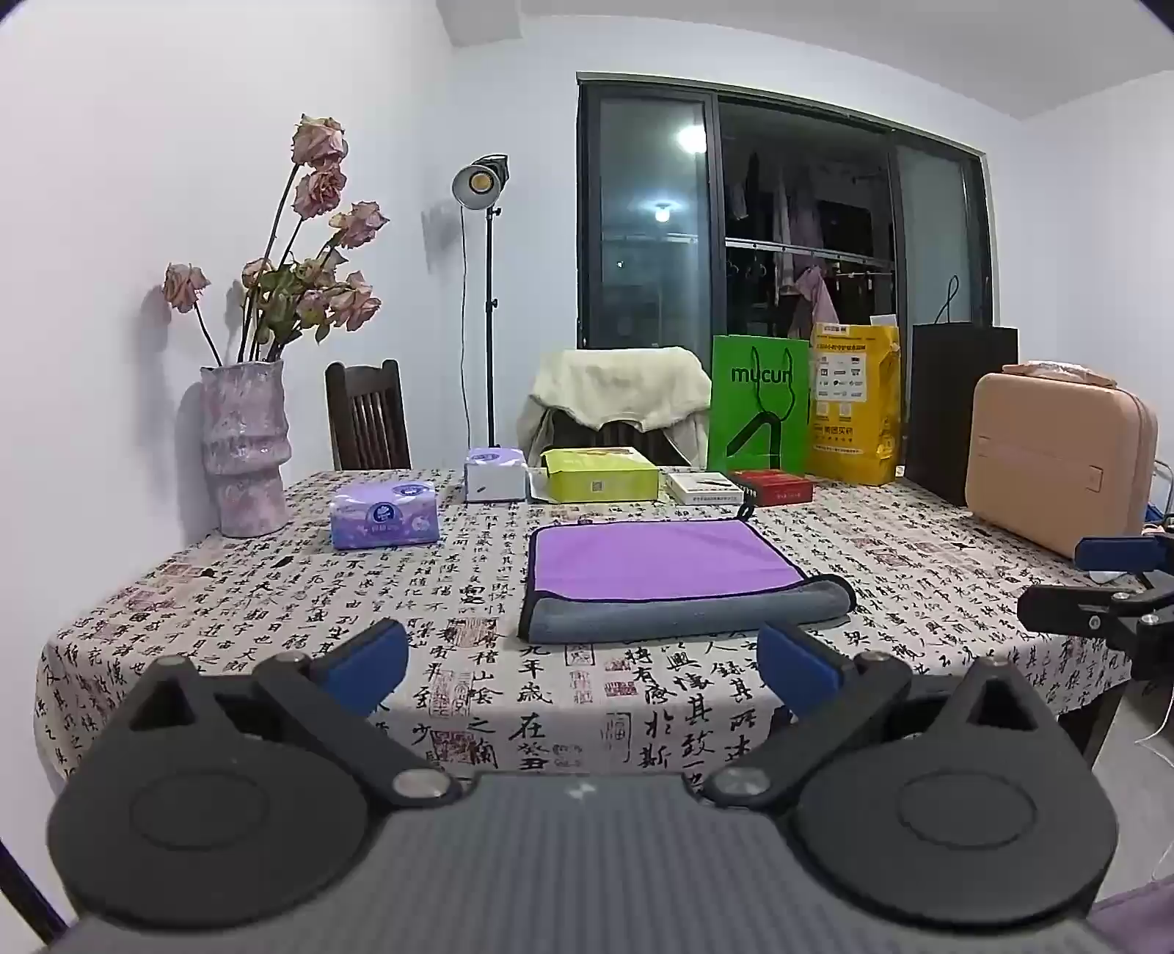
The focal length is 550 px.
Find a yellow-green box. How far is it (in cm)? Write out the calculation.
Pixel: (585, 475)
Edges: (548, 475), (659, 475)
Size in pixels = 659 - 548 = 111 px
Actual size ≈ 17.3 cm
Depth = focal length * actual size / size in pixels = 550 * 17.3 / 111 = 85.7 cm
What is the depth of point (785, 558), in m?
0.596
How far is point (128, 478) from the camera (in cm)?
50.1
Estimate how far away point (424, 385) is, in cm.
192.3
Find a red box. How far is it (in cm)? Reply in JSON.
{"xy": [776, 488], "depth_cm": 82.3}
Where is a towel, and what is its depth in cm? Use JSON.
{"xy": [654, 389], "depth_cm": 179.4}
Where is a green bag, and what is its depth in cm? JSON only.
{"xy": [760, 409], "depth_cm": 96.2}
